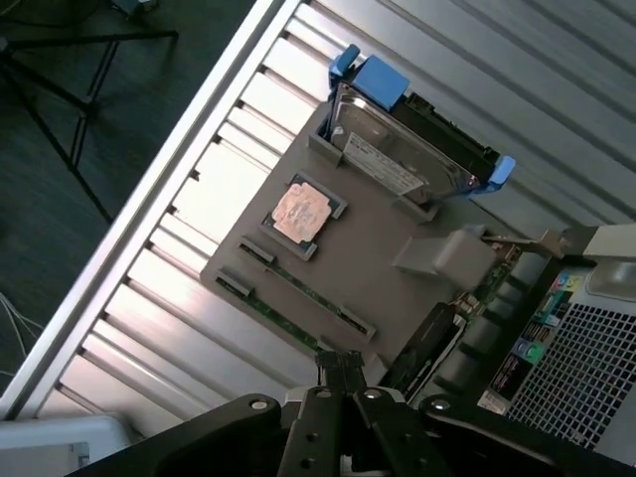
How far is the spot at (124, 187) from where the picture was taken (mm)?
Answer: around 1184 millimeters
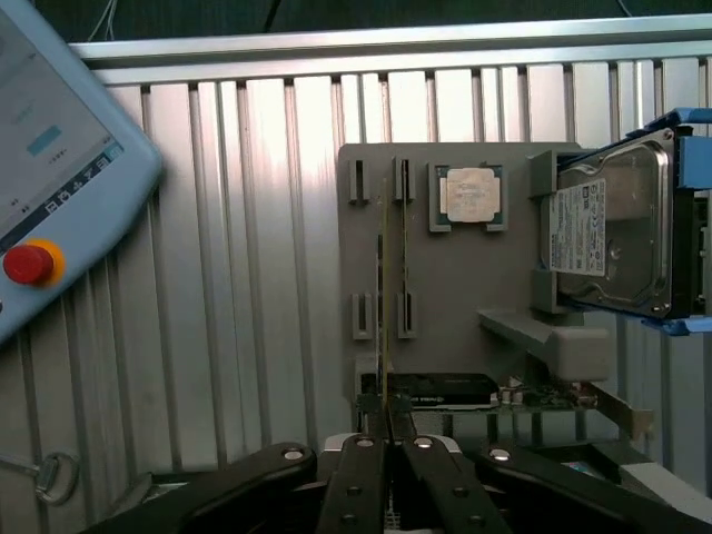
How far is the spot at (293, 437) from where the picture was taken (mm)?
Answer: around 377 millimeters
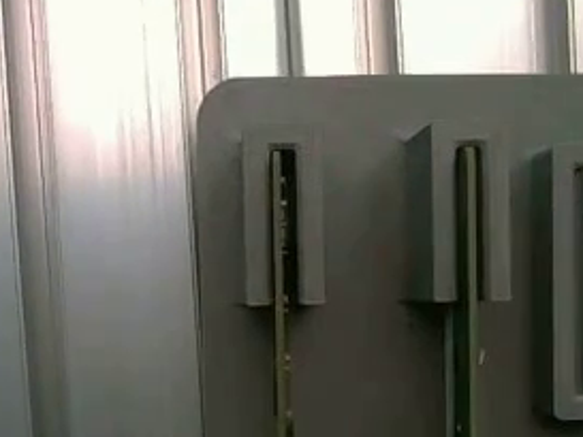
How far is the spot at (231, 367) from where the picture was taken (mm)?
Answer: around 184 millimeters
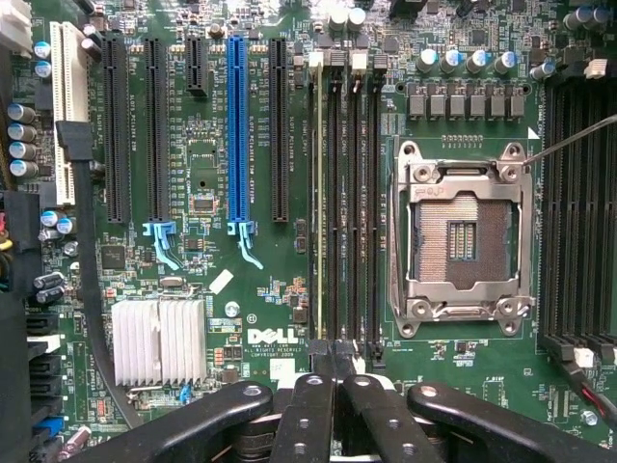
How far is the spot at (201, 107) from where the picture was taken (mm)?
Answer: around 195 millimeters
